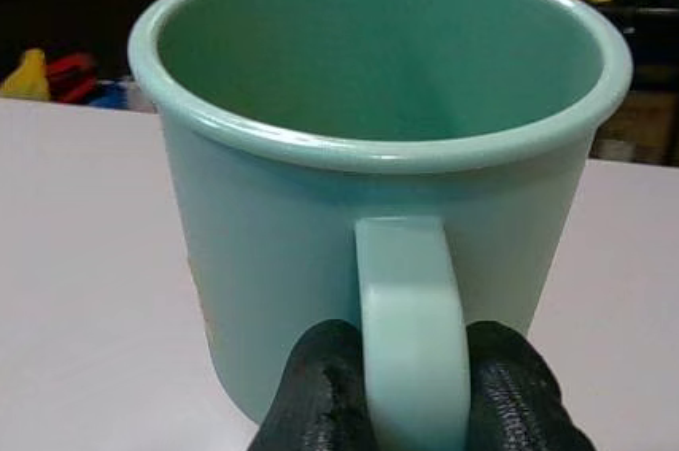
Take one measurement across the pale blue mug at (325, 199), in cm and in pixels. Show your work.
Real size: about 7.0 cm
Endpoints: (164, 134), (541, 288)
Apparent size = sqrt((541 - 164)^2 + (288 - 134)^2) = 407 px
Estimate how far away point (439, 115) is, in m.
0.161
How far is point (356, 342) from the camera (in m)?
0.077
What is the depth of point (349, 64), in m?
0.150
